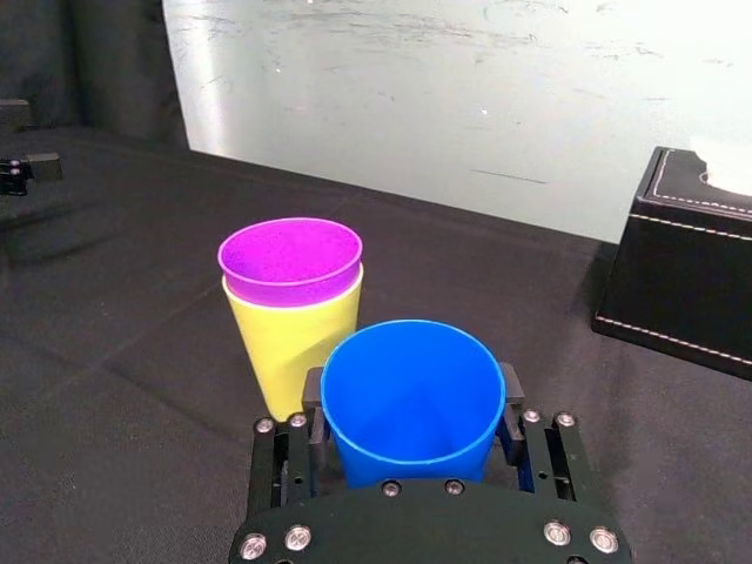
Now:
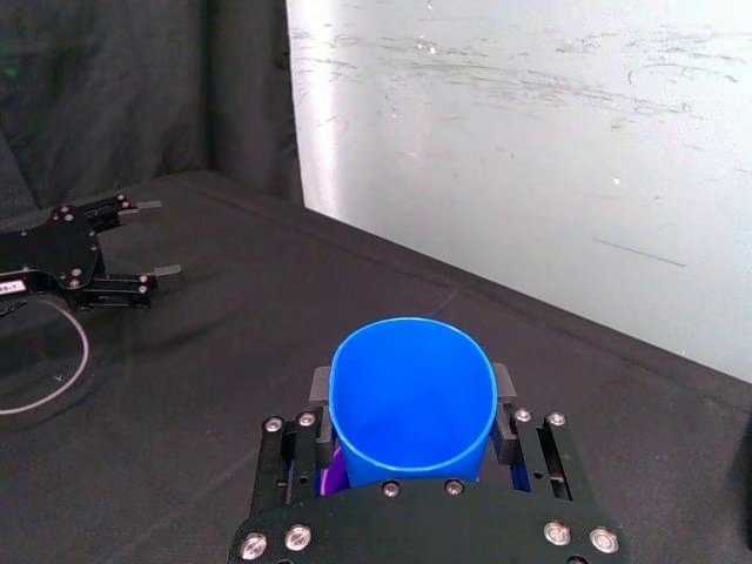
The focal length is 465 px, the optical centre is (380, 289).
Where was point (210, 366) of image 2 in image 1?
[102, 268]
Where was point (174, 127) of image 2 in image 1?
[34, 76]
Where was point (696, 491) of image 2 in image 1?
[554, 304]
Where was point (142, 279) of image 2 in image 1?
[14, 163]
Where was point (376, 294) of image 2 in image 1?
[271, 206]
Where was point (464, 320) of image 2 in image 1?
[356, 217]
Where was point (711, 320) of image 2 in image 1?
[571, 229]
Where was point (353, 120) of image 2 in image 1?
[236, 78]
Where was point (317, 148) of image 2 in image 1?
[202, 112]
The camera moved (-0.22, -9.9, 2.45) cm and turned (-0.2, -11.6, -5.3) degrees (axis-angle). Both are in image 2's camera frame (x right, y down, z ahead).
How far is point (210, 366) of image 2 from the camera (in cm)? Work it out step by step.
Match in image 1: (102, 268)
Lens distortion: small
Without the rotation = (102, 268) rotated by (0.2, 11.6, 5.3) degrees = (220, 249)
Parallax in y = 249 - 366 = -117 px
Pixels from centre = 249 - 289 = -40 px
Depth = (focal length * move down - pixels from centre * move ahead) / parallax = (465 * (-9.9) - (-40) * 2.45) / (-117) = (-4603.5 - (-98)) / (-117) = -4505.5 / (-117) = 38.5 cm
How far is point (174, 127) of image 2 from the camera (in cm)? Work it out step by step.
Match in image 1: (34, 76)
Lens distortion: small
Without the rotation = (34, 76) rotated by (0.2, 11.6, 5.3) degrees = (180, 74)
Parallax in y = 74 - 127 = -53 px
Pixels from centre = 74 - 289 = -215 px
Depth = (focal length * move down - pixels from centre * move ahead) / parallax = (465 * (-9.9) - (-215) * 2.45) / (-53) = (-4603.5 - (-526.75)) / (-53) = -4076.75 / (-53) = 76.9 cm
